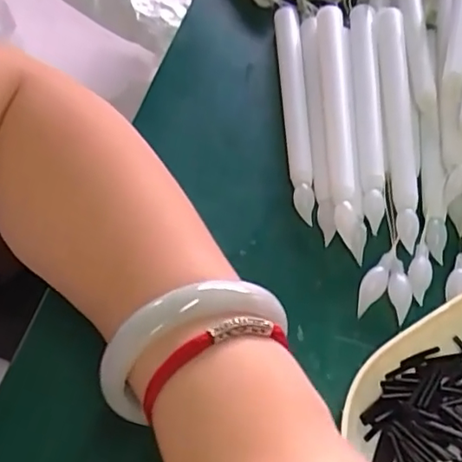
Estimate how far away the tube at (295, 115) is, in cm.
34.3
